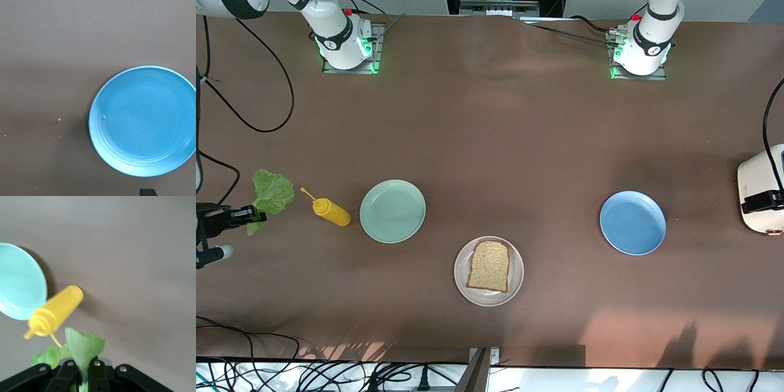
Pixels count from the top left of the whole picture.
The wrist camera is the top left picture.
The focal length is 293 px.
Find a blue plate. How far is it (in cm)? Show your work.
Position in the image: (146, 120)
Opposite edges: (147, 66), (147, 176)
Size in the image = 176 − 66 = 110 px
Real size ≈ 19.8 cm
Distance = focal length × real size ÷ size in the image = 293 × 19.8 ÷ 110 = 52.7 cm
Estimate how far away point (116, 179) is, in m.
0.545
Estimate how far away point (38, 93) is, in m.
0.517
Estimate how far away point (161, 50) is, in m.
0.502
